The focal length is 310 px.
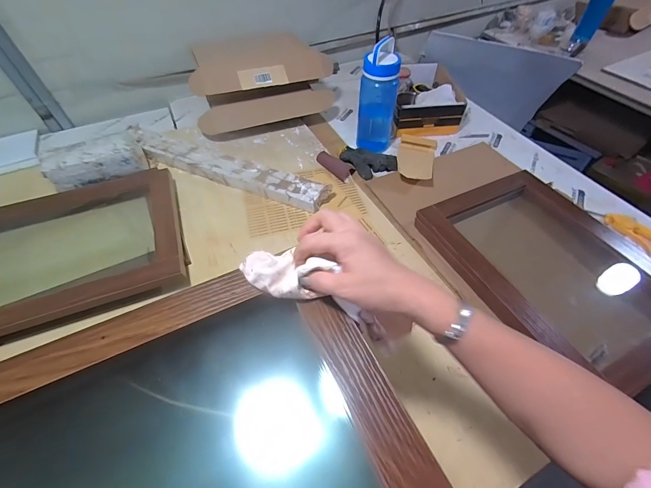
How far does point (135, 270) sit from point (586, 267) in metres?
0.952

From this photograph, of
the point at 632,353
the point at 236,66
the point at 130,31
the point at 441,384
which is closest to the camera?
the point at 441,384

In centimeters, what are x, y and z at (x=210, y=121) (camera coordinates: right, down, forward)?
(-35.2, -37.6, 95.6)

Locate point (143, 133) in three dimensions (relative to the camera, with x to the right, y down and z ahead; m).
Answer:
(-0.551, -0.334, 0.944)

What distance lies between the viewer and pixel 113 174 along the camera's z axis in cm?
81.7

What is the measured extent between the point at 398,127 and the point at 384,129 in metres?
0.099

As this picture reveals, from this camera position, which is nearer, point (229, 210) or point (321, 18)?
point (229, 210)

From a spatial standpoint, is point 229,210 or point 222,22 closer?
point 229,210

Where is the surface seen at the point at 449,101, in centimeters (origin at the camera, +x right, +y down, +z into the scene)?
(39.8, -45.7, 99.9)

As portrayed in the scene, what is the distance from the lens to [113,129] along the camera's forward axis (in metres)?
1.075

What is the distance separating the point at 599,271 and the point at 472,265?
11.58 inches

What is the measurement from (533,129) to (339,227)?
1727 millimetres

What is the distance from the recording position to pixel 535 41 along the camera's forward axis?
5.048 ft

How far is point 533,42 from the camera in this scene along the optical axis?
154.2cm

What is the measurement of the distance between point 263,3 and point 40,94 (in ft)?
2.619

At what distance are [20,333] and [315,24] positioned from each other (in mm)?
1305

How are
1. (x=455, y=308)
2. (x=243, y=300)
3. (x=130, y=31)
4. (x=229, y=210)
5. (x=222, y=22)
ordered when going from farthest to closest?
(x=222, y=22), (x=130, y=31), (x=229, y=210), (x=243, y=300), (x=455, y=308)

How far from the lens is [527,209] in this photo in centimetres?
78.6

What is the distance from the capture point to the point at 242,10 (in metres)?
1.133

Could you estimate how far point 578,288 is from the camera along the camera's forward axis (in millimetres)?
665

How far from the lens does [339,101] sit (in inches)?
46.64

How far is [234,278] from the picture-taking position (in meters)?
0.360
